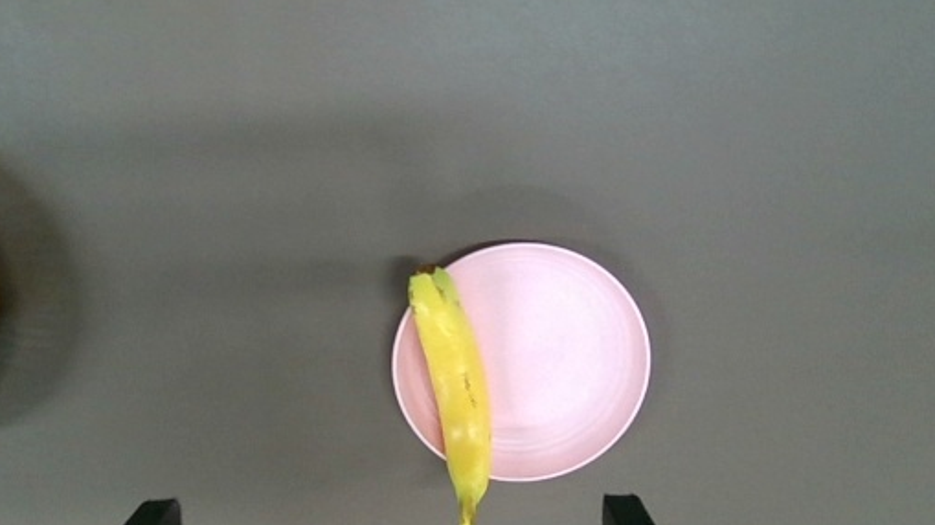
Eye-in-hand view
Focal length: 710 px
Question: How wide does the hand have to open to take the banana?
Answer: about 3.7 cm

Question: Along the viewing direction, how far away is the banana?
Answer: about 49.4 cm

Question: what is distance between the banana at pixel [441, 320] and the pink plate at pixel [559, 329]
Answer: about 11.0 cm

